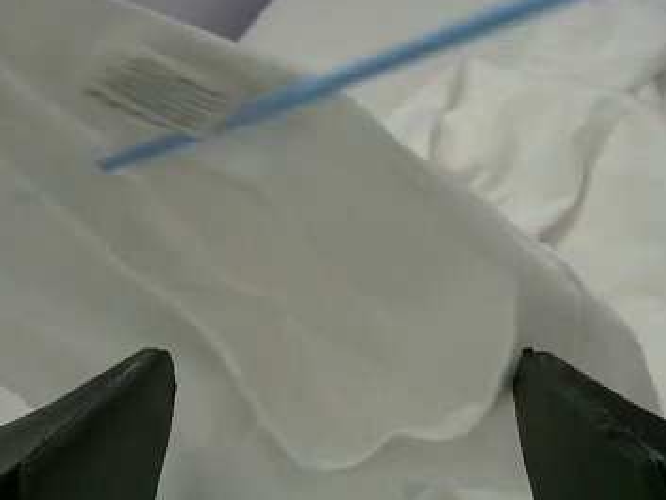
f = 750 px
1. Please report the distance between the lens and pixel x=417, y=6.
Approximately 20.1 inches.
2. In three-dimensional space, how far apart are pixel x=659, y=440 and pixel x=104, y=400?
Approximately 3.1 inches.
3. I'm wondering how far pixel x=159, y=178 is from pixel x=417, y=6.
Approximately 15.2 inches.
